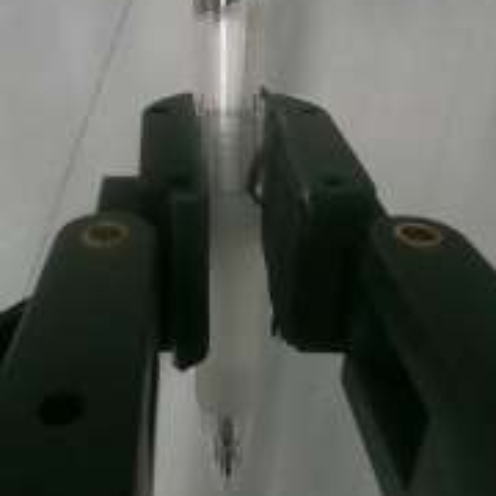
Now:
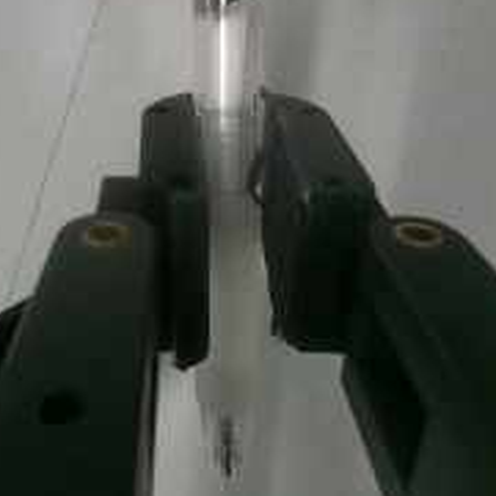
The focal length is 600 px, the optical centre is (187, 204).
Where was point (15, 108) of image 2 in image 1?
[53, 68]
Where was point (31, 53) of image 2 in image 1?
[71, 16]
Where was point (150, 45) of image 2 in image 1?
[187, 12]
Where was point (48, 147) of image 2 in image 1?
[84, 106]
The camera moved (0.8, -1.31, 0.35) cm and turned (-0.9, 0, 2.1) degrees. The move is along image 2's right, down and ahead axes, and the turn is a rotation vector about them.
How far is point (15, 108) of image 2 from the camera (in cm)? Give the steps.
Match in image 1: (53, 68)
Lens distortion: small
Corrected for the turn = (53, 68) rotated by (0.9, 0, -2.1) degrees = (47, 63)
Parallax in y = 63 - 108 = -45 px
Pixels from centre = 63 - 204 = -141 px
Depth = (focal length * move down - pixels from centre * move ahead) / parallax = (600 * (-1.31) - (-141) * 0.35) / (-45) = (-786 - (-49.35)) / (-45) = -736.65 / (-45) = 16.4 cm
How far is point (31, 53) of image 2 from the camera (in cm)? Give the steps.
Match in image 1: (71, 16)
Lens distortion: small
Corrected for the turn = (71, 16) rotated by (0.9, 0, -2.1) degrees = (63, 10)
Parallax in y = 10 - 53 = -43 px
Pixels from centre = 10 - 204 = -194 px
Depth = (focal length * move down - pixels from centre * move ahead) / parallax = (600 * (-1.31) - (-194) * 0.35) / (-43) = (-786 - (-67.9)) / (-43) = -718.1 / (-43) = 16.7 cm
